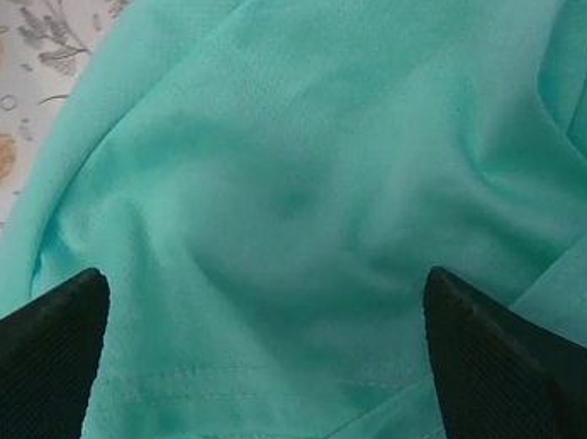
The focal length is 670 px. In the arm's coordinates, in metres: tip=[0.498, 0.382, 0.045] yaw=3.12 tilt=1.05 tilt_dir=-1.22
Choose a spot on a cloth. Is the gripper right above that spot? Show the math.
Cloth: at (275, 146)
Spot straight below the gripper: (290, 279)
Gap right in the picture ≈ -0.001 m
Gap up in the picture ≈ 0.031 m
Picture right, in the arm's axes = (cos(yaw), sin(yaw)) = (cos(3.12), sin(3.12)) = (-1.000, 0.022)
Picture up, in the arm's axes = (-sin(yaw), cos(yaw)) = (-0.022, -1.000)
Move = gap right * picture right + gap up * picture up = -0.001 * (-1.000, 0.022) + 0.031 * (-0.022, -1.000) = (0.000, -0.031) m
Target = tip + move = (0.498, 0.382) + (0.000, -0.031) = (0.498, 0.351) m
Distance to move = sqrt(0.000^2 + (-0.031)^2) = 0.031 m
Lined up (within 0.02 m)? 0.031 >= 0.02, so no
